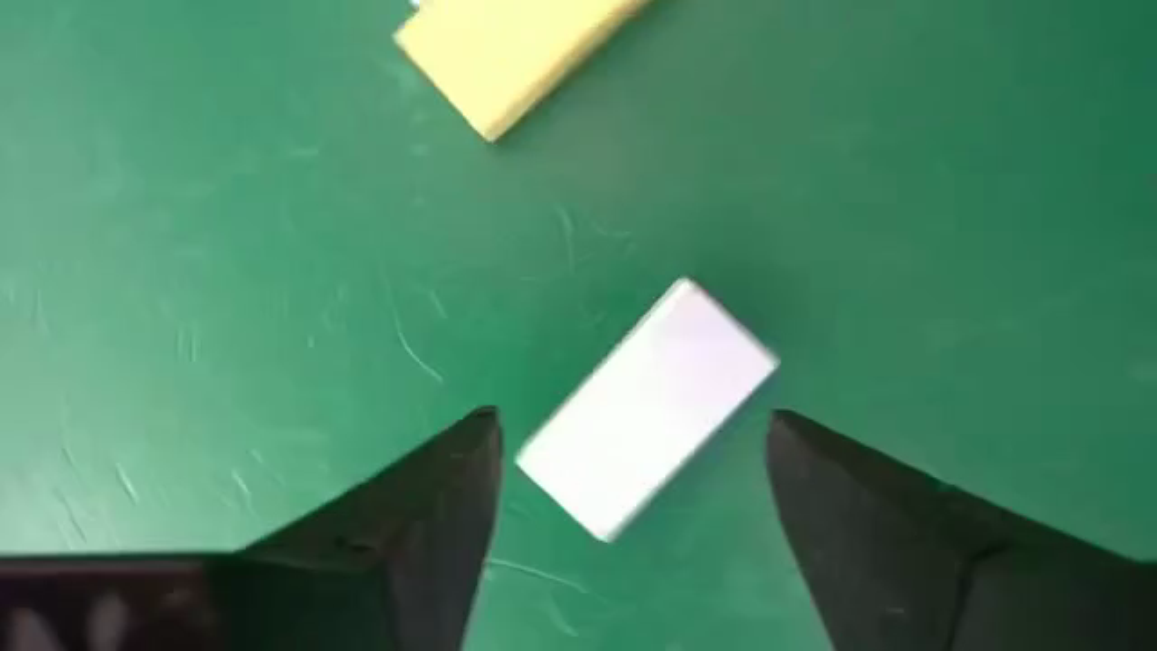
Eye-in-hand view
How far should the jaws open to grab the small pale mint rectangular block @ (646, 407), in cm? approximately 3 cm
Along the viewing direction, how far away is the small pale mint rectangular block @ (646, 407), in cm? approximately 14 cm
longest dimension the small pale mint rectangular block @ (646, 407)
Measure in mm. approximately 60 mm
